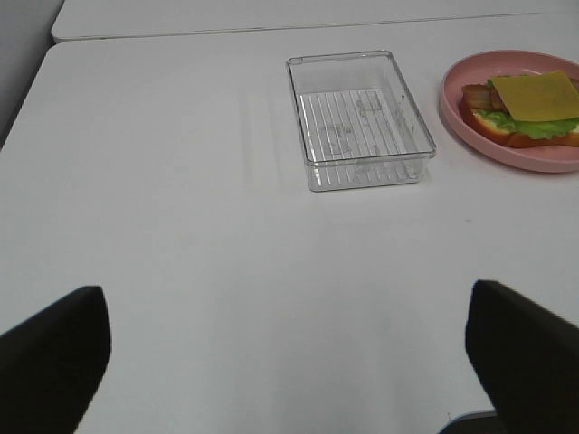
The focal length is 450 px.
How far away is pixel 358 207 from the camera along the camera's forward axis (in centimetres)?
46.5

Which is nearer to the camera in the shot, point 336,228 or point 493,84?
point 336,228

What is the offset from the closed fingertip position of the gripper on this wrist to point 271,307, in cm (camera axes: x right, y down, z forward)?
(-1.4, 6.5, 26.9)

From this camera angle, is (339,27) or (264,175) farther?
(339,27)

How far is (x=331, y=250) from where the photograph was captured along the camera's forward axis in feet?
1.407

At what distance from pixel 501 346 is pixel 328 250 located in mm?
325

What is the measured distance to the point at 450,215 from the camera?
457 mm

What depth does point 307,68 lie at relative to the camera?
22.57 inches

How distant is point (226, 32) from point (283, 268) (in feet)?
1.427

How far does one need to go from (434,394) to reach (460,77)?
41.2 centimetres

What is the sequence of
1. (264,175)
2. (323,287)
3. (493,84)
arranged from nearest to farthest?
(323,287) < (264,175) < (493,84)

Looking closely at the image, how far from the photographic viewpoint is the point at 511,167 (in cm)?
50.1

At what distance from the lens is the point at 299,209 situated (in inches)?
18.26

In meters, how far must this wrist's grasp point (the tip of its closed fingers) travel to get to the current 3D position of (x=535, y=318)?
0.059

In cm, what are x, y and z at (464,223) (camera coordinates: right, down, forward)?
(17.7, 2.7, 45.0)

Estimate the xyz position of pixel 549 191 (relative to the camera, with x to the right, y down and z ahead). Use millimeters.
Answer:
(278, -6, 478)

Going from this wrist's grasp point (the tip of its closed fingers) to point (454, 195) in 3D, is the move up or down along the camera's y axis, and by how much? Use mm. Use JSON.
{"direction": "up", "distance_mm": 33}

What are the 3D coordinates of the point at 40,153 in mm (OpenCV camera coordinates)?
(-284, -51, 518)

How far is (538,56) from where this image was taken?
1.928ft

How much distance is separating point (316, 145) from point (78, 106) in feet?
1.012

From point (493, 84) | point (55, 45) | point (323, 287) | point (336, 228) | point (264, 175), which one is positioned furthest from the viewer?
point (55, 45)

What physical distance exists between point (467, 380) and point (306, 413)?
127 mm

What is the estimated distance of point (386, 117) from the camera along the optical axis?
1.836 feet

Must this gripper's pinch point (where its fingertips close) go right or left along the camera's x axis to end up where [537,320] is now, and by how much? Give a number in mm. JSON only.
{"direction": "right", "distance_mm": 53}

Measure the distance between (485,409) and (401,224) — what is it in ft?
0.579

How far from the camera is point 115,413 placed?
0.334m

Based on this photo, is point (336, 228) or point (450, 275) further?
point (336, 228)
